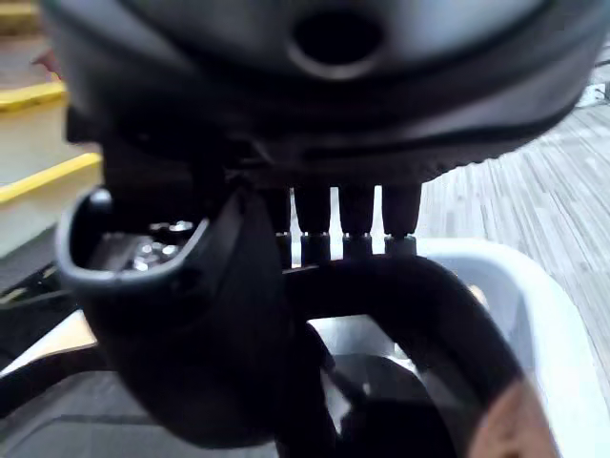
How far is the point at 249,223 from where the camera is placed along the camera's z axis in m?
0.064

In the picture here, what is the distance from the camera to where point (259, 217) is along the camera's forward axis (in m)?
0.067

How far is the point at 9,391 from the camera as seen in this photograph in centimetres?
16.5

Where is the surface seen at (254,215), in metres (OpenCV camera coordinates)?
(-0.013, -0.004, 0.066)

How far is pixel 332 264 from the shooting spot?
0.318 feet

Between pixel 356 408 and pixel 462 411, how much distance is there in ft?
0.107

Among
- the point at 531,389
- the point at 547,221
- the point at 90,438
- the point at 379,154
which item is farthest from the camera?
the point at 547,221

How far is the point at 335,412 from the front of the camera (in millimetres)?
98

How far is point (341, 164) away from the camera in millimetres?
65

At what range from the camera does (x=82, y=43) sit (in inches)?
1.67

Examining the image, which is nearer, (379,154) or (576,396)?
(379,154)

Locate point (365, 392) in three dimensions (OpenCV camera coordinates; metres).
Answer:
(0.019, 0.055, 0.100)

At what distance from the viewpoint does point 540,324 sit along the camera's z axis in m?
0.125

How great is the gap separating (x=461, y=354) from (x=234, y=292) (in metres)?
0.077

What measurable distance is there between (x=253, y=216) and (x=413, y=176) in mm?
40

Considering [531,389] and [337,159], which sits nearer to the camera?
[337,159]

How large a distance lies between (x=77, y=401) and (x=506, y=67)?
0.232 meters

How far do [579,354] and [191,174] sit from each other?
15.0 centimetres

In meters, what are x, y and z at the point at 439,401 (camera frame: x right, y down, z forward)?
(0.042, 0.054, 0.093)

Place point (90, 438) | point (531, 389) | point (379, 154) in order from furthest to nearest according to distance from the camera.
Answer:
point (90, 438) → point (531, 389) → point (379, 154)

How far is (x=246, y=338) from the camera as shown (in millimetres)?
62

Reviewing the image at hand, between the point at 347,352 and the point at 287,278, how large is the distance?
38 millimetres
